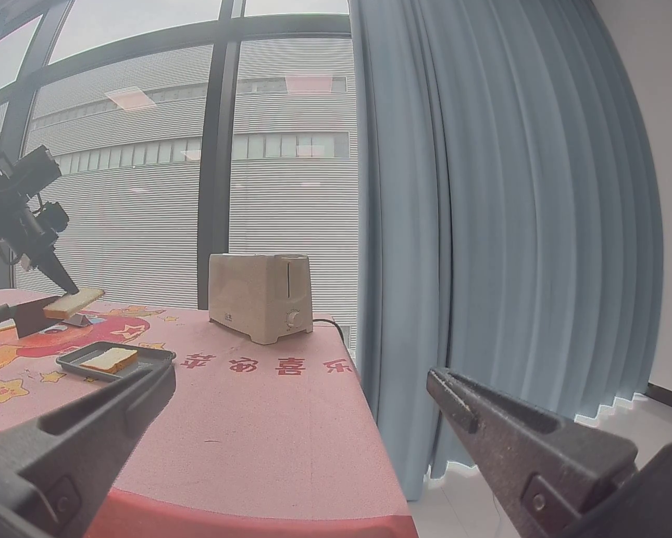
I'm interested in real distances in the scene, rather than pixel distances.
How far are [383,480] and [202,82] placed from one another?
4.463 ft

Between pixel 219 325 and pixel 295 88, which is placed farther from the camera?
pixel 295 88

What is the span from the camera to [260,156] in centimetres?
96.4

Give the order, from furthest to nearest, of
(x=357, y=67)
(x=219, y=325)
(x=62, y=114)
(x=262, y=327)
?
1. (x=62, y=114)
2. (x=357, y=67)
3. (x=219, y=325)
4. (x=262, y=327)

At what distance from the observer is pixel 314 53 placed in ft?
3.080

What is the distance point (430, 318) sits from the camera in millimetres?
799

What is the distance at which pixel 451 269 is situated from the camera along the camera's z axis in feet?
2.943

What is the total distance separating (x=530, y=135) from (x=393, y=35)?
2.149ft

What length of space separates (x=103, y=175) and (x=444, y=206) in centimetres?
144.4

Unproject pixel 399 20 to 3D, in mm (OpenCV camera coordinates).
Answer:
(255, -864, 726)

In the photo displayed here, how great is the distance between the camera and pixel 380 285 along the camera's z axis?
2.893 feet

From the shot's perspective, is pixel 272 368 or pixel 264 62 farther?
pixel 264 62

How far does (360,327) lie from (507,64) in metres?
1.220

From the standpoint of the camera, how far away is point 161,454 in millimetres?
177

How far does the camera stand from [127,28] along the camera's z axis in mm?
870

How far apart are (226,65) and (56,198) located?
43.84 inches

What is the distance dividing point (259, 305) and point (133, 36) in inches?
62.45

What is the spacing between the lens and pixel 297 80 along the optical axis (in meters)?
0.945

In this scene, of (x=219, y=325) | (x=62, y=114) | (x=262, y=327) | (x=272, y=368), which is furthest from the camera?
(x=62, y=114)

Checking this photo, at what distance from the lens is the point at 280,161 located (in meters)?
0.972

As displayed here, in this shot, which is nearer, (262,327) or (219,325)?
(262,327)

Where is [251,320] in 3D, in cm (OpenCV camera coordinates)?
(-15.1, 9.6, 48.0)

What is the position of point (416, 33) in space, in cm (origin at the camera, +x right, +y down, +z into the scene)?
(32.2, -83.7, 76.1)
